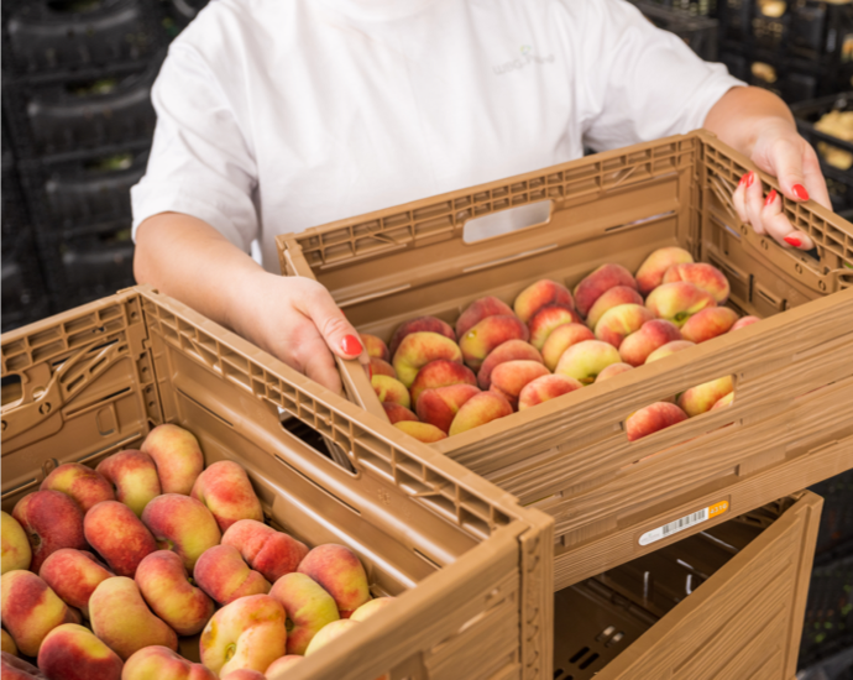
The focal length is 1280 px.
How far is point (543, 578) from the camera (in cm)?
94.5
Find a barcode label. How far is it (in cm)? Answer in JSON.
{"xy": [683, 523], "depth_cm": 118.9}
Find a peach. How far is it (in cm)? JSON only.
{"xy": [50, 523], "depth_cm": 115.1}
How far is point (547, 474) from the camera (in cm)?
108.6
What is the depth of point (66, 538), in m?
1.150
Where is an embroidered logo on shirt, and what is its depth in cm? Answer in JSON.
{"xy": [523, 61], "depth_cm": 167.5}
